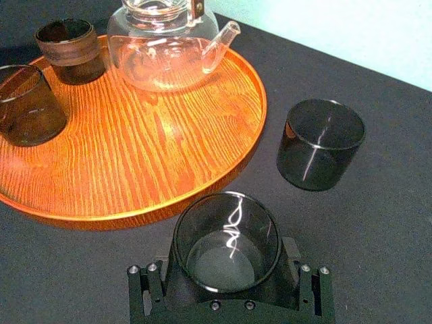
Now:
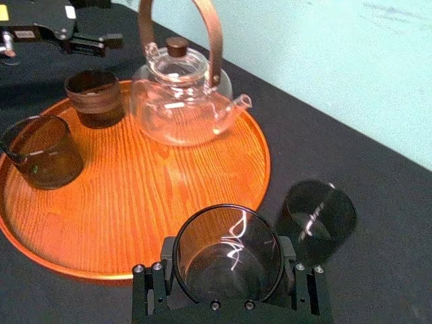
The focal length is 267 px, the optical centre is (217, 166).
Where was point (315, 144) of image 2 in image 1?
[311, 79]
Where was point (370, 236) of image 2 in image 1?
[378, 157]
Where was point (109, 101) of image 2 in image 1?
[86, 50]
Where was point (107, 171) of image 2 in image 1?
[93, 123]
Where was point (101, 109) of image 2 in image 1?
[78, 60]
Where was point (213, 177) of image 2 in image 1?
[207, 118]
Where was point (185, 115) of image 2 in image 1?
[170, 54]
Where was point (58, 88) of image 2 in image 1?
[30, 51]
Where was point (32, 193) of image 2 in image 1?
[13, 151]
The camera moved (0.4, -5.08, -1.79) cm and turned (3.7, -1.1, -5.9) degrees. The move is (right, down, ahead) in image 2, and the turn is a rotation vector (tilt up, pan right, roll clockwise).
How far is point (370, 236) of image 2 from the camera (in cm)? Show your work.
Match in image 1: (378, 157)
Lens distortion: small
With the camera's turn undone = (378, 157) rotated by (-3.7, 1.1, 5.9) degrees = (385, 191)
Disparity in y = 191 - 236 = -45 px
Pixels from centre = 191 - 166 = 25 px
Depth = (focal length * move down - pixels from centre * move ahead) / disparity = (267 * (-5.08) - 25 * (-1.79)) / (-45) = (-1356.36 - (-44.75)) / (-45) = -1311.61 / (-45) = 29.1 cm
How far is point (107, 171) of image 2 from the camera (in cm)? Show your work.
Match in image 1: (93, 123)
Lens distortion: small
With the camera's turn undone = (93, 123) rotated by (-3.7, 1.1, 5.9) degrees = (104, 129)
Disparity in y = 129 - 171 = -42 px
Pixels from centre = 129 - 166 = -37 px
Depth = (focal length * move down - pixels from centre * move ahead) / disparity = (267 * (-5.08) - (-37) * (-1.79)) / (-42) = (-1356.36 - 66.23) / (-42) = -1422.59 / (-42) = 33.9 cm
